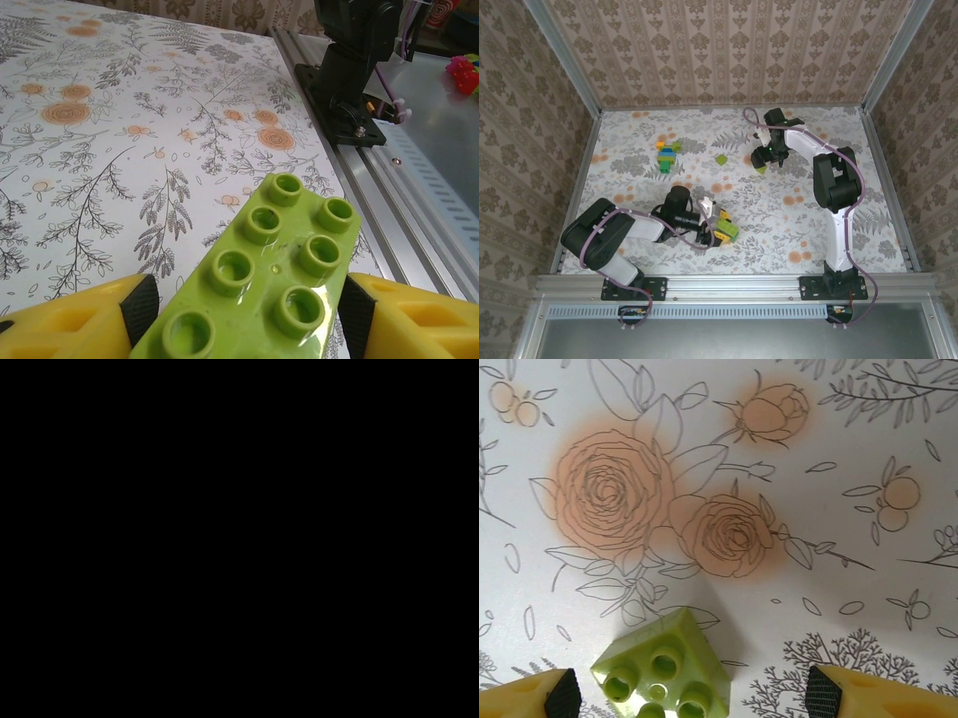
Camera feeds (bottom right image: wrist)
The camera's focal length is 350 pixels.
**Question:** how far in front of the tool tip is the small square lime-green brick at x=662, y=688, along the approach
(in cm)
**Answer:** 0.7 cm

